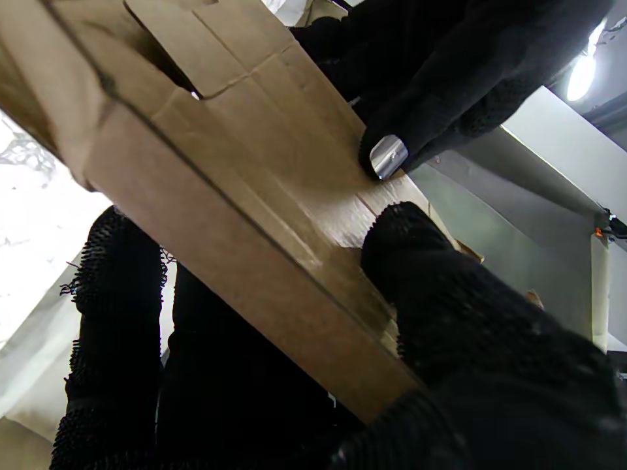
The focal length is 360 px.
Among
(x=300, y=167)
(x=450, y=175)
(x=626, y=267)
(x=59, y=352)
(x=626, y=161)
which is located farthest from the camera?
(x=626, y=161)

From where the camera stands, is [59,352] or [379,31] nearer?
[379,31]

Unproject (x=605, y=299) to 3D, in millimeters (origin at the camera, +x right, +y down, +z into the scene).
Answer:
(811, 180, 1073)

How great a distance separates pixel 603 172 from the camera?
208.1 cm

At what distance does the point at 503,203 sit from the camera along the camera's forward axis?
1075 mm

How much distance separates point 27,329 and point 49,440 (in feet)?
0.61

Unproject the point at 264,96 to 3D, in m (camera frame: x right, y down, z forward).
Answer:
(-0.014, -0.038, 0.097)

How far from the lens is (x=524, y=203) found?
1.11 metres

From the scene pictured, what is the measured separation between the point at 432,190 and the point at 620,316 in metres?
1.57

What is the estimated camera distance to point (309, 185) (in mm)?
91

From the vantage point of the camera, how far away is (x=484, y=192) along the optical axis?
1.06 m

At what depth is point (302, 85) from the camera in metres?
0.12

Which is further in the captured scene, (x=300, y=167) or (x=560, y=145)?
(x=560, y=145)

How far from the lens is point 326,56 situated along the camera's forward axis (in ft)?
0.67

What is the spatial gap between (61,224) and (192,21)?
31.9cm

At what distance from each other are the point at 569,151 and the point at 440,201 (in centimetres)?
149.6

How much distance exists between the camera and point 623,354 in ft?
6.03
